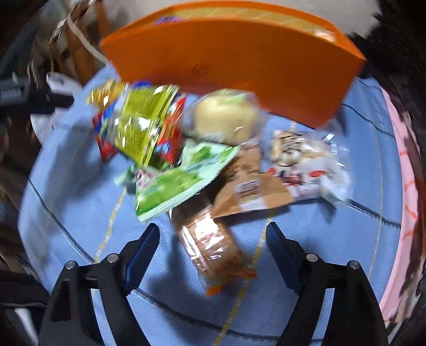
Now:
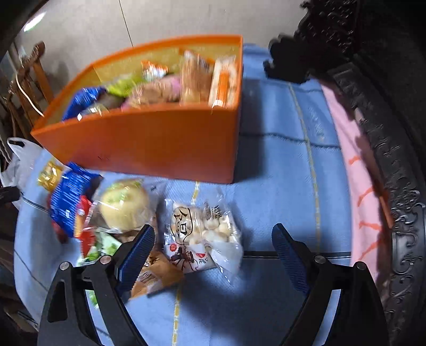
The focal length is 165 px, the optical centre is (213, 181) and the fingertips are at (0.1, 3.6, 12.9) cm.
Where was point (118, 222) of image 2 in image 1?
[222, 128]
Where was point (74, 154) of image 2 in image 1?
[151, 67]
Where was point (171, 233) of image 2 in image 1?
[271, 158]
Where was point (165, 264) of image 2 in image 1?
[273, 179]
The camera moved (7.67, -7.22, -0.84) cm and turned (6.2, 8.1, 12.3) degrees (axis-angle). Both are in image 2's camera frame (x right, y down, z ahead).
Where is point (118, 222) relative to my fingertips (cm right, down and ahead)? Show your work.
Match in image 1: (222, 128)
Lens distortion: too large to triangulate
Depth by eye ≈ 14.2 cm
Right of the camera ≈ -9.5 cm
Down from the camera ≈ 4.1 cm
Offset = (right, down, depth) - fingertips = (-9.5, 4.1, 14.2) - (0.1, 3.6, 12.9) = (-9.6, 0.5, 1.3) cm
If I closed now, would that point be between the fingertips? no
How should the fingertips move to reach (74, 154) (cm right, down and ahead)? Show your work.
Match in image 1: (151, 67)
Lens distortion: too large to triangulate
Depth by eye ≈ 16.6 cm
Right of the camera ≈ -19.6 cm
Down from the camera ≈ -3.9 cm
Offset = (right, down, depth) - fingertips = (-19.6, -3.9, 16.6) - (0.1, 3.6, 12.9) = (-19.7, -7.5, 3.7) cm
If I closed now, would that point be between the fingertips? no
